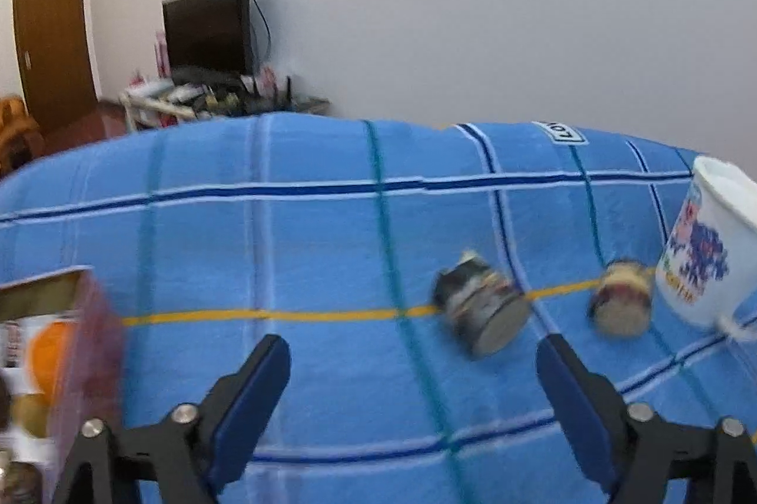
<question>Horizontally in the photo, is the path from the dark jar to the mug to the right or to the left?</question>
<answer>right</answer>
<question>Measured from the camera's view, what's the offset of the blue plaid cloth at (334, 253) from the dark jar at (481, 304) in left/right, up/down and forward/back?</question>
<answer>left 78 mm, up 23 mm and forward 44 mm</answer>
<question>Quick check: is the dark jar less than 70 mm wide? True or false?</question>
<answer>true</answer>
